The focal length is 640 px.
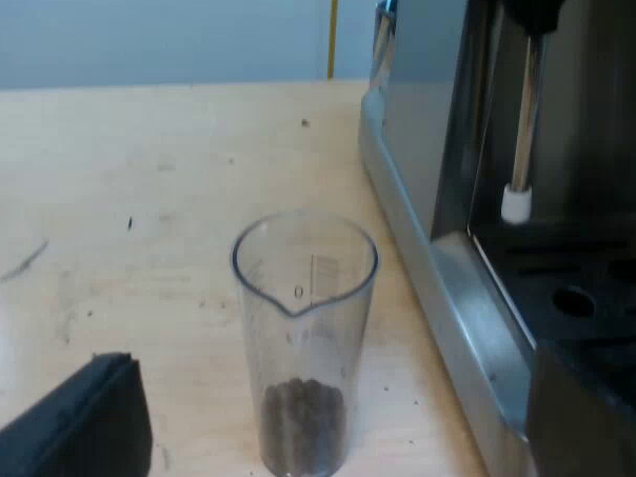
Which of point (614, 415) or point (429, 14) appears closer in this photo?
point (614, 415)

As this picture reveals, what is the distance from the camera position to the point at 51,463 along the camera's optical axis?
0.270ft

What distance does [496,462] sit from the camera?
257mm

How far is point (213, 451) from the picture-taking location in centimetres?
29.1

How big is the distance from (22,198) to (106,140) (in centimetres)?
8.8

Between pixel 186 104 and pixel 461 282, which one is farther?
pixel 186 104

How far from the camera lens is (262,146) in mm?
504

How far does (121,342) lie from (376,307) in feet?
0.463

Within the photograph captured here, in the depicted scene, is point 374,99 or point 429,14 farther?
point 374,99

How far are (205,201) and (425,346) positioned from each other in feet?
0.622

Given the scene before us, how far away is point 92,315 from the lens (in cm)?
35.6

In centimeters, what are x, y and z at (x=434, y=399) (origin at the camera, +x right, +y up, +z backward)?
(5.7, -8.0, -31.5)

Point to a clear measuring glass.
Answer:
[305, 332]

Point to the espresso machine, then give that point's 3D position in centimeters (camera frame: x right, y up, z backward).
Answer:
[437, 142], at (5.8, 4.7, -31.4)

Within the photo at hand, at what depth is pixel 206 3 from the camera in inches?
36.13

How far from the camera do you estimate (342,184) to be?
46.4 cm

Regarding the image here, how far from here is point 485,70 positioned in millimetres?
281

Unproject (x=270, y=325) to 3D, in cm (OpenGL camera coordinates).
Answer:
(-1.6, -3.0, -21.5)

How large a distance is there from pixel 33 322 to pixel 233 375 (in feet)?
0.388
